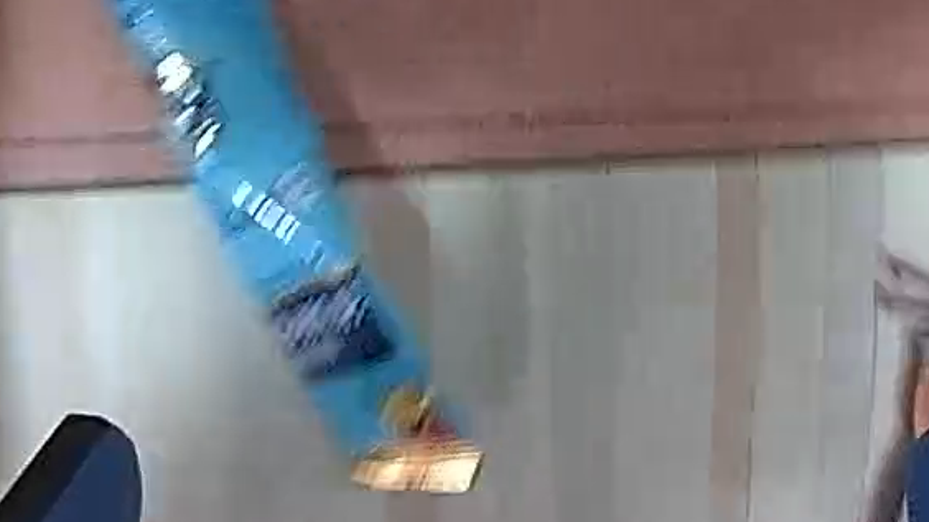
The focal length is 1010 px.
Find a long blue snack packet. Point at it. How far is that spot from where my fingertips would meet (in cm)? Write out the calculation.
Where the fingertips would meet: at (514, 397), depth ≈ 13.1 cm
Long blue snack packet: at (193, 15), depth ≈ 18.6 cm
Forward = object depth - fingertip depth = 18.6 - 13.1 = 5.5 cm
Right of the fingertips ≈ -6.1 cm
Down from the fingertips ≈ -5.7 cm
Total distance = √(forward² + right² + down²) = √(5.5² + (-6.1)² + (-5.7)²) = 10.0 cm
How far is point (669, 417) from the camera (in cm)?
24.1
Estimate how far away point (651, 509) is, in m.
0.243
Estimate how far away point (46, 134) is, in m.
0.202
